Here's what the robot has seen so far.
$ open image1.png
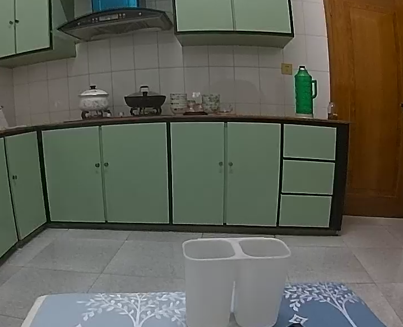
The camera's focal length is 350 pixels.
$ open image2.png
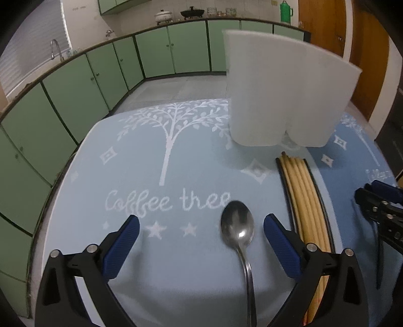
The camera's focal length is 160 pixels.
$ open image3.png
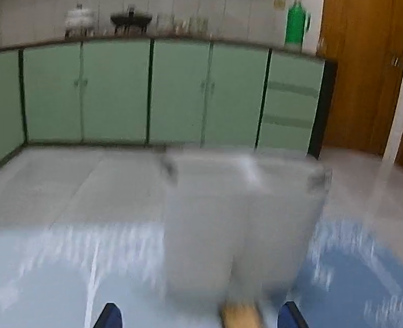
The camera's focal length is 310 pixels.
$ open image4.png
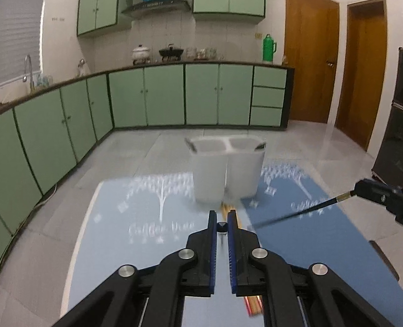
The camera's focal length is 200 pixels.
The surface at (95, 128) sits one hundred eighty-five centimetres from the camera.
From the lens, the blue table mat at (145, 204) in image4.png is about forty-one centimetres away.
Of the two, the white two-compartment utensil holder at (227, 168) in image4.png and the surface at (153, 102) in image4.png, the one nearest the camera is the white two-compartment utensil holder at (227, 168) in image4.png.
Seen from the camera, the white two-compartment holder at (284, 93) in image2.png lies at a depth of eleven centimetres.
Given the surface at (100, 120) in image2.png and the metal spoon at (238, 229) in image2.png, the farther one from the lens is the surface at (100, 120) in image2.png.
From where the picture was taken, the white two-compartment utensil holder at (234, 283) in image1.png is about forty-six centimetres away.
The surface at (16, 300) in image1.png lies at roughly one hundred thirty-five centimetres from the camera.
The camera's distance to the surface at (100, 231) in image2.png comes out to twelve centimetres.
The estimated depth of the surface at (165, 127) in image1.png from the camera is two hundred twenty-three centimetres.
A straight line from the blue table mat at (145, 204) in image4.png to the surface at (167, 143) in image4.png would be one hundred fifty-three centimetres long.
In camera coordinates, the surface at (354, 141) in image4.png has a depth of one hundred ninety-nine centimetres.
